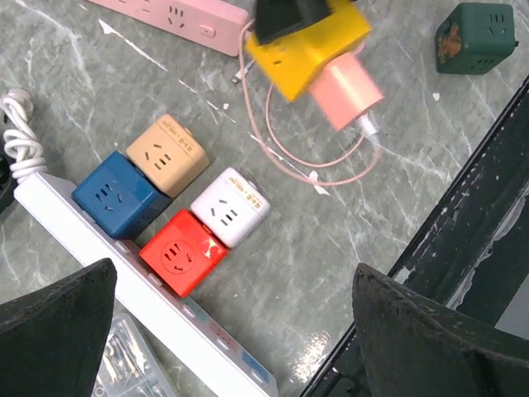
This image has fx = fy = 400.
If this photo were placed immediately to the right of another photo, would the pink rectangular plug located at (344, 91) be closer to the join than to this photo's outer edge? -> no
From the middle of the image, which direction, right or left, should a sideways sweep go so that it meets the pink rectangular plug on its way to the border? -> right
